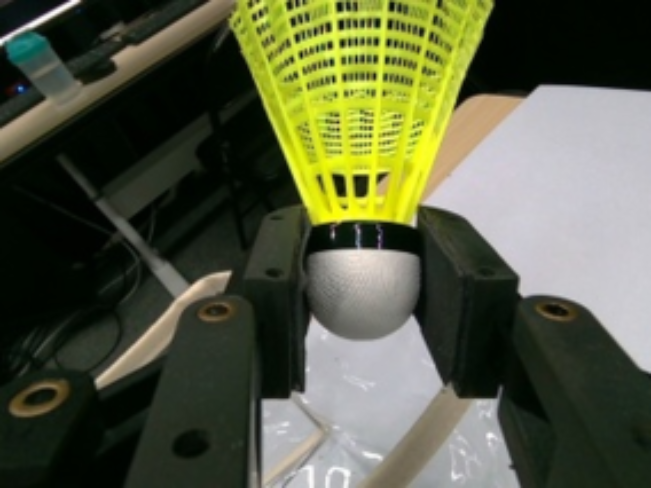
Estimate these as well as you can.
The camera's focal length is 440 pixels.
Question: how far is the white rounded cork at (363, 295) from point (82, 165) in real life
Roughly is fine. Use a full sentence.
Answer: The vector from point (82, 165) to the white rounded cork at (363, 295) has a length of 157cm.

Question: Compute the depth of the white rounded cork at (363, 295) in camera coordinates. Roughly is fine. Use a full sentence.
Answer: From where the picture was taken, the white rounded cork at (363, 295) is about 9cm away.

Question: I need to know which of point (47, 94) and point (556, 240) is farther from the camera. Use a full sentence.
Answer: Of point (47, 94) and point (556, 240), the one with the larger depth is point (47, 94).

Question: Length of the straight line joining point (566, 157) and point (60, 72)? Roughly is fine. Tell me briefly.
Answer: Straight-line distance, point (566, 157) to point (60, 72): 108cm.

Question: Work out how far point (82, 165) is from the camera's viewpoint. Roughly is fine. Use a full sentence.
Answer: Seen from the camera, point (82, 165) lies at a depth of 141cm.

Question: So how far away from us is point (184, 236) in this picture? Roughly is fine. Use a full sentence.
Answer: Seen from the camera, point (184, 236) lies at a depth of 179cm.

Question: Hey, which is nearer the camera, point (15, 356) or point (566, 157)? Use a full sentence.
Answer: When point (15, 356) and point (566, 157) are compared by distance to the camera, the closer is point (566, 157).

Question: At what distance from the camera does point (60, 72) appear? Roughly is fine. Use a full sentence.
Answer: Looking through the camera, point (60, 72) is about 103cm away.

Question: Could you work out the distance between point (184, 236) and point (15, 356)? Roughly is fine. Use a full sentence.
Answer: A straight line from point (184, 236) to point (15, 356) would be 74cm long.

